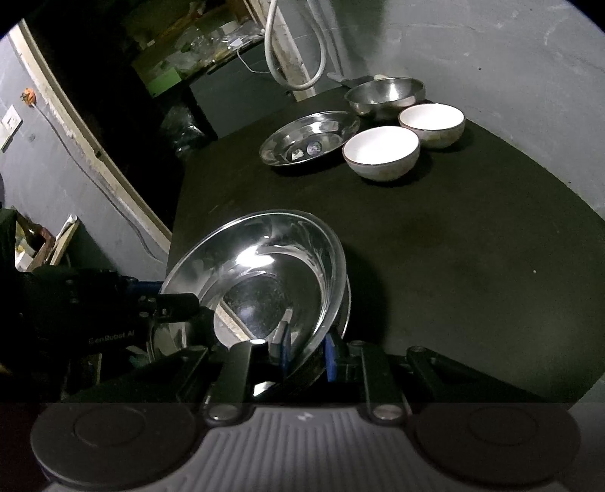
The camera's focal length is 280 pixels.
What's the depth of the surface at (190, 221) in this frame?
398 mm or so.

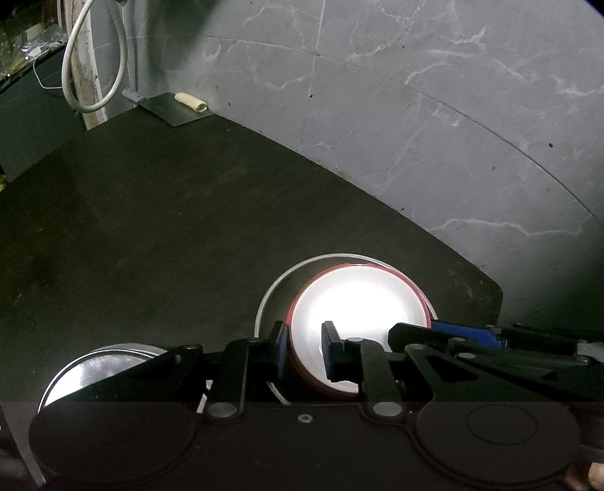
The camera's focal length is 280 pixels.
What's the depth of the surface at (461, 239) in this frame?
297 mm or so.

